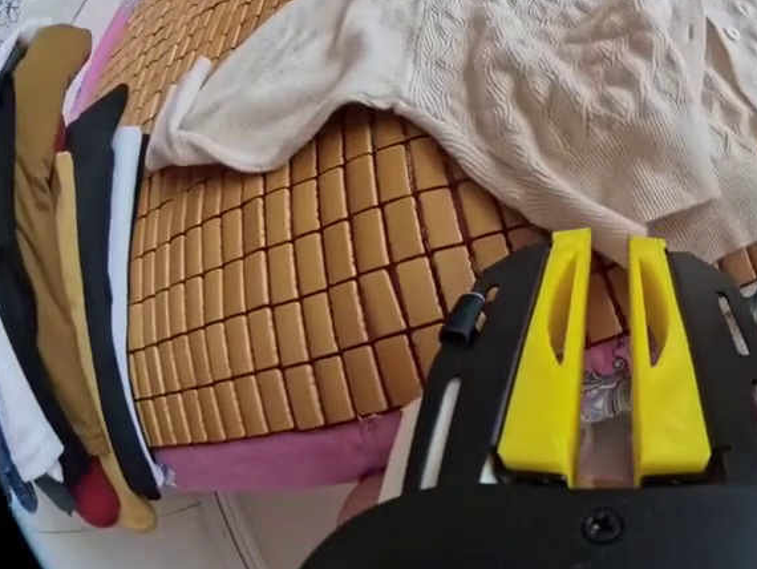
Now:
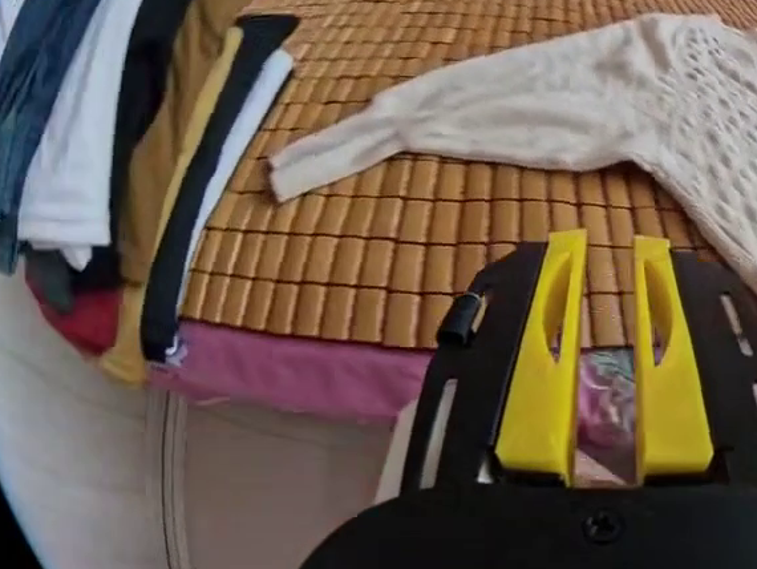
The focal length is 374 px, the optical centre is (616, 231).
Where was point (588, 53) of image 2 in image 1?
out of view
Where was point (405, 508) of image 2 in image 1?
on the gripper
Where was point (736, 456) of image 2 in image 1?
on the gripper
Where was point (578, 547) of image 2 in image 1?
on the gripper
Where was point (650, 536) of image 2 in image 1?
on the gripper
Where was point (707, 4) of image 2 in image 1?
out of view
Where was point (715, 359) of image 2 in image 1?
on the gripper
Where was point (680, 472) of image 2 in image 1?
on the gripper
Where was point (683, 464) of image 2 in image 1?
on the gripper
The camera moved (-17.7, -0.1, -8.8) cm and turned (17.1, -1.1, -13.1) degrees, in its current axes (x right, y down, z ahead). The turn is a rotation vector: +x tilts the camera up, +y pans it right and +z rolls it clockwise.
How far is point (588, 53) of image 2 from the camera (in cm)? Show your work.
In image 1: out of view, so can't triangulate
Depth ≈ 44.1 cm
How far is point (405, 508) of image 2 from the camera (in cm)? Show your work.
In image 1: it moves with the camera, so can't triangulate
Depth ≈ 4.5 cm
